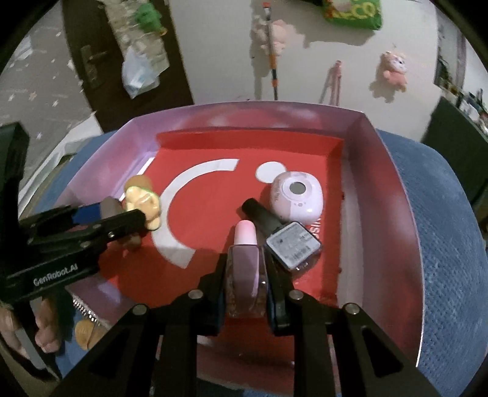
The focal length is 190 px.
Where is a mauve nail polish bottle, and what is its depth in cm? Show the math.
Location: (244, 269)
Edge pixels: (225, 268), (264, 268)
Span in the image = 264 - 225 = 39 px
True span ≈ 2.1 cm
Distance = focal length × true span / span in the image = 190 × 2.1 / 39 = 10.2 cm
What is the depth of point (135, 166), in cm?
25.5
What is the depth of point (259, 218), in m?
0.15
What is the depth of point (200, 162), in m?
0.23
